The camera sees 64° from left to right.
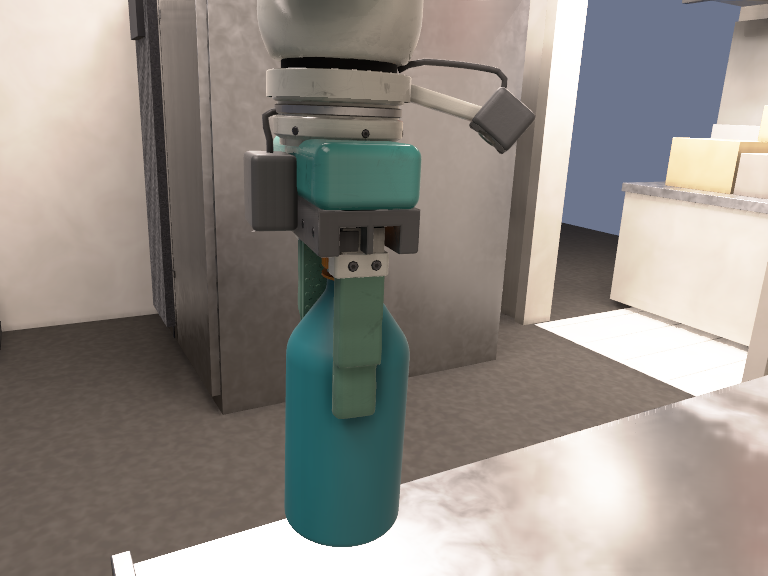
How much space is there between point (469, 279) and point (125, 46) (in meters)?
2.404

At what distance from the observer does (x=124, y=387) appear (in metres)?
2.983

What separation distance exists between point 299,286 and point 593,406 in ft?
9.482

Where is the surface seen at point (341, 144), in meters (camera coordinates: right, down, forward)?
(-0.018, -0.059, 0.253)

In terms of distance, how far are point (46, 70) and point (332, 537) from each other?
150.63 inches

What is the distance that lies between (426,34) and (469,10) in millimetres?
261

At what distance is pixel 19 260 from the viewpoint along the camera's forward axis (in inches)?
140.80

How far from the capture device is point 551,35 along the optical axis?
363.0cm

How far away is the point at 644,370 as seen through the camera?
11.215ft

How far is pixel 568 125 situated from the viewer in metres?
3.846

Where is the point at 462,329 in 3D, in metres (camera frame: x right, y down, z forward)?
(0.426, 0.225, 3.323)

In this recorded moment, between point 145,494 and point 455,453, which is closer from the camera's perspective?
point 145,494

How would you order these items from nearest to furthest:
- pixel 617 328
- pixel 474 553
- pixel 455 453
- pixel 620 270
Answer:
pixel 474 553
pixel 455 453
pixel 617 328
pixel 620 270

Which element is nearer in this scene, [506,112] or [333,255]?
[333,255]

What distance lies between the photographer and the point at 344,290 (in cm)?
27.6

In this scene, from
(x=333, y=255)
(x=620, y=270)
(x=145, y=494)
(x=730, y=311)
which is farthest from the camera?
(x=620, y=270)

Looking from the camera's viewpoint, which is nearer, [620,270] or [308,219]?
[308,219]

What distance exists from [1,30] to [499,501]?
368.5cm

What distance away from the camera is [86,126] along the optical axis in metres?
3.567

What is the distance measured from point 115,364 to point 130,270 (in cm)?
85.6

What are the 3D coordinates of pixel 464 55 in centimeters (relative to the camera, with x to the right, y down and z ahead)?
(38.0, -109.7, 288.6)

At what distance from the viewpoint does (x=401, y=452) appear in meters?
0.345

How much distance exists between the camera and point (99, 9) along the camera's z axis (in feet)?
11.314
